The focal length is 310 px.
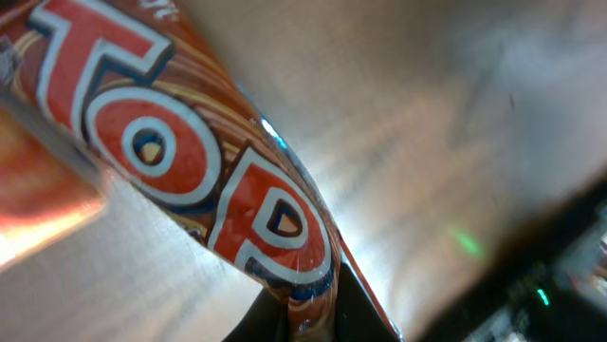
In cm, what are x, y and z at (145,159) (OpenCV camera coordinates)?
(-3.4, -0.3, 6.4)

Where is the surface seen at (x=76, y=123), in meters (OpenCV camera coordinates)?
(-0.049, -0.010, 0.065)

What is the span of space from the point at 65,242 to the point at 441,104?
197mm

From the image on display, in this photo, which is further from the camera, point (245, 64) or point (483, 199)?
point (483, 199)

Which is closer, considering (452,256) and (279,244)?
(279,244)

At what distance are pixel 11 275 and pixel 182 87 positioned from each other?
116mm

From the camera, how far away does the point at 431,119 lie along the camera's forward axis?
18.2 centimetres

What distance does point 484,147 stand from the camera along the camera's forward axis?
0.707ft

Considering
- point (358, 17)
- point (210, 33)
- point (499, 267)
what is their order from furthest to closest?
1. point (499, 267)
2. point (358, 17)
3. point (210, 33)

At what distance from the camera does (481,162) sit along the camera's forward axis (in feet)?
0.726

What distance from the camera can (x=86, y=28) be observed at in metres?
0.064

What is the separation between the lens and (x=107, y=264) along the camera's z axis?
0.433ft

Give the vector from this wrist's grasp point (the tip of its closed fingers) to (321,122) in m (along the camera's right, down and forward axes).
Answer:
(0.009, -0.057, 0.053)

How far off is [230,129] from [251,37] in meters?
0.067

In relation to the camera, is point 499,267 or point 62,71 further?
point 499,267

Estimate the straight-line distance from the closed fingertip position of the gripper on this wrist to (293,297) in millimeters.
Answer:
31

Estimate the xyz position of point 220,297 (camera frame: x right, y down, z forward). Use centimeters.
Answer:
(-4.6, 6.9, 16.7)

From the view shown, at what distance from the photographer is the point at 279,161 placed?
7.3 centimetres

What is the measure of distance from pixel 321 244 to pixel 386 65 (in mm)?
114

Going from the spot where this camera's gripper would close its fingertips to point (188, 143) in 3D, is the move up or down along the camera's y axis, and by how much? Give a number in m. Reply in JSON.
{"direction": "up", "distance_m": 0.039}

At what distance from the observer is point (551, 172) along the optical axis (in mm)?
275

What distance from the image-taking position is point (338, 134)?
0.511 ft

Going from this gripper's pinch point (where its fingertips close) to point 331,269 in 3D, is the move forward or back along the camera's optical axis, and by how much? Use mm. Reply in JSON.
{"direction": "back", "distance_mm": 26}

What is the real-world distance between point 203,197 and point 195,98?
0.021 meters

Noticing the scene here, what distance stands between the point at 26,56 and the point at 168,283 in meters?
0.116

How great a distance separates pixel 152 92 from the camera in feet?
0.211

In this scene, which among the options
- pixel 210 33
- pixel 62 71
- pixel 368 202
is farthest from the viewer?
pixel 368 202
